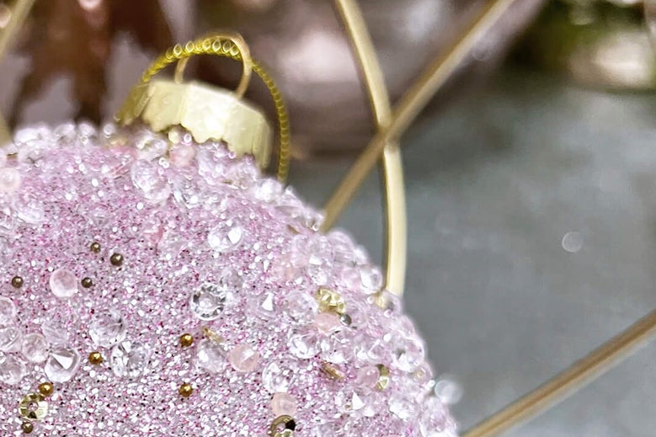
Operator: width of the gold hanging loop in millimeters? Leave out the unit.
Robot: 18
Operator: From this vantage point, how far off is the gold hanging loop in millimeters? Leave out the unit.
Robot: 202
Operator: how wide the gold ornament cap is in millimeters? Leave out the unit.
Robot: 18
